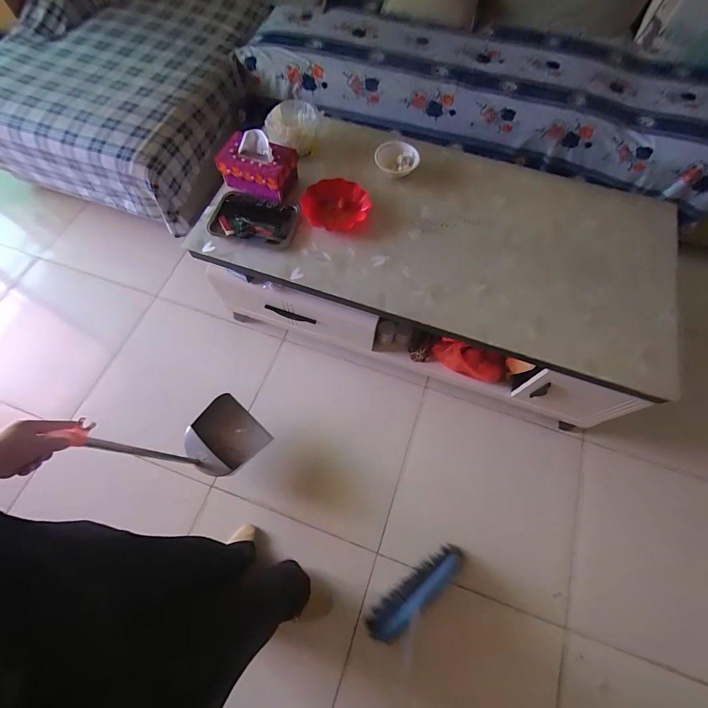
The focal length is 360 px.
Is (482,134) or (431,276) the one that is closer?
(431,276)

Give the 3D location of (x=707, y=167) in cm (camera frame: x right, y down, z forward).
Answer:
(137.5, -72.5, 138.4)

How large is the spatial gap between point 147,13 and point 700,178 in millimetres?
2217

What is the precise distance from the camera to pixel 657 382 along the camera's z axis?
0.935 m

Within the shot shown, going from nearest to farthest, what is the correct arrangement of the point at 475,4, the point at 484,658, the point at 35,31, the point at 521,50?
the point at 484,658
the point at 35,31
the point at 521,50
the point at 475,4

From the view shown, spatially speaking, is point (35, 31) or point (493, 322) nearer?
point (493, 322)

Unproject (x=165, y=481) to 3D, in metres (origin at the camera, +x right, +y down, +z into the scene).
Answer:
(-0.635, 0.432, 1.198)

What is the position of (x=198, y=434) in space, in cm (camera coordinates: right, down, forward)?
(-50.6, 26.0, 115.4)

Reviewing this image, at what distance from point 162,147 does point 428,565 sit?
1.648 meters

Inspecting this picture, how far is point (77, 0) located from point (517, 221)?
1658mm

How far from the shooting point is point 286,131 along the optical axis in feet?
3.600

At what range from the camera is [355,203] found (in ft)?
3.616

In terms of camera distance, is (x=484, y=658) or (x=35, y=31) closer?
(x=484, y=658)

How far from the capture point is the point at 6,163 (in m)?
1.377

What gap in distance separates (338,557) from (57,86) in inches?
72.70

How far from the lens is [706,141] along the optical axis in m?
1.346

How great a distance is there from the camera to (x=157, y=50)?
4.133 ft

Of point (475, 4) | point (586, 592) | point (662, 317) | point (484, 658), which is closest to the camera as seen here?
point (662, 317)

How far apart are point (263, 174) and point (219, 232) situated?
21.3 cm

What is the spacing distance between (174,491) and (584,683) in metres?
1.415

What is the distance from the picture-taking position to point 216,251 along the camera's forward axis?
102.3cm

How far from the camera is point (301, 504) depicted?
1224 millimetres

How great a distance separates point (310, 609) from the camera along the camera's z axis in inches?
43.20
